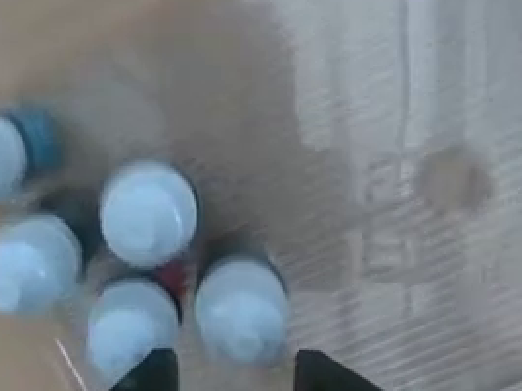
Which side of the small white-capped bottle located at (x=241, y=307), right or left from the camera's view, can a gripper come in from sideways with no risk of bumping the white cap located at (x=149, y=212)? right
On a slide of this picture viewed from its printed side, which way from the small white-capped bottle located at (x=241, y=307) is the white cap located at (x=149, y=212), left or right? left
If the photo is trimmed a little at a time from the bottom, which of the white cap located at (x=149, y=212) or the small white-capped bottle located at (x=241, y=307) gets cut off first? the small white-capped bottle
